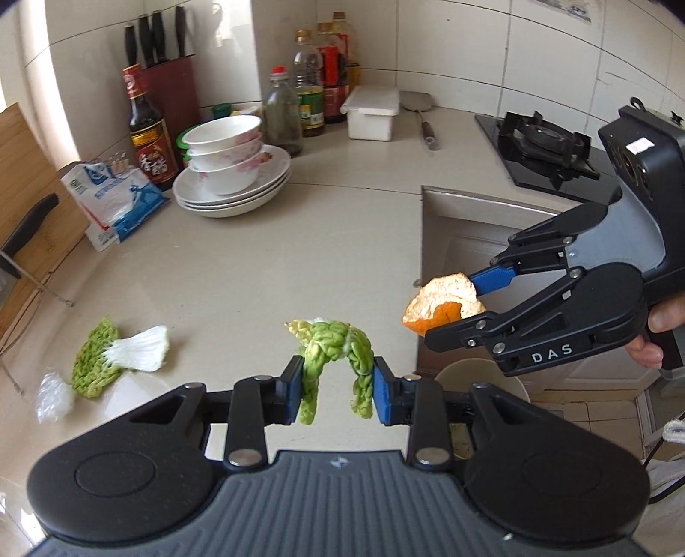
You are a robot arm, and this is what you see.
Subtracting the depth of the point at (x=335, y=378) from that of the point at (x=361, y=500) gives -213 mm.
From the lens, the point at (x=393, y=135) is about 628 mm away.
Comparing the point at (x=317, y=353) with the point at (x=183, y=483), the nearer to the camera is the point at (x=183, y=483).
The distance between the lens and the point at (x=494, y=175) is 514 mm.
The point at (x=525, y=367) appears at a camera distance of 131 mm.
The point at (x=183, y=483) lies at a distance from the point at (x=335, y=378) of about 218 mm.
